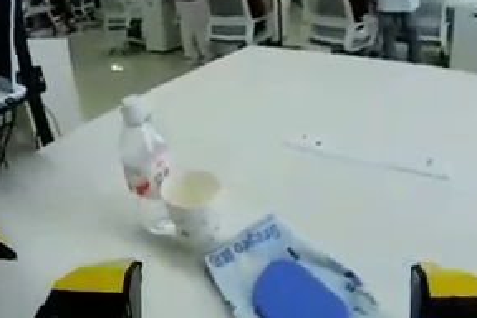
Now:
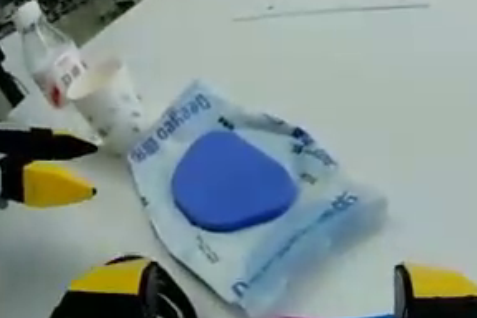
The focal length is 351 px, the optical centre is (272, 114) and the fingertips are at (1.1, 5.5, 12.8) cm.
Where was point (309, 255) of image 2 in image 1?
out of view
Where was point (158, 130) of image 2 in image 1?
[234, 244]
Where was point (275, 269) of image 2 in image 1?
out of view
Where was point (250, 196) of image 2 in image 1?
[317, 316]
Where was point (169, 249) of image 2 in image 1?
out of view
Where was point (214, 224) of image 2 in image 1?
out of view
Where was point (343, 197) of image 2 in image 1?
out of view
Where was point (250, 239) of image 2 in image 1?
out of view
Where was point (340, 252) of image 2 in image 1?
out of view
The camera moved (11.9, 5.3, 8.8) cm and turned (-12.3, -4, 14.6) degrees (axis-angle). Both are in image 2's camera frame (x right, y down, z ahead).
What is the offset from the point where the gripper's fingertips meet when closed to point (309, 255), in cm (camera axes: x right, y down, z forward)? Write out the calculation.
In image 1: out of view, so can't triangulate
Depth ≈ 18.0 cm
Right of the camera ≈ 2.0 cm
Down from the camera ≈ 7.7 cm
Offset = (right, down, depth) - fingertips = (2.0, 7.7, 18.0) - (1.1, 5.5, 12.8) = (0.9, 2.2, 5.2) cm
Would closing now pinch that exact spot? no
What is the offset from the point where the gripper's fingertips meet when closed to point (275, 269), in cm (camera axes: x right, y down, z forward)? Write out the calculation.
In image 1: out of view, so can't triangulate
Depth ≈ 17.0 cm
Right of the camera ≈ 0.2 cm
Down from the camera ≈ 8.0 cm
Offset = (right, down, depth) - fingertips = (0.2, 8.0, 17.0) - (1.1, 5.5, 12.8) = (-0.9, 2.5, 4.2) cm
Would closing now pinch that exact spot? no
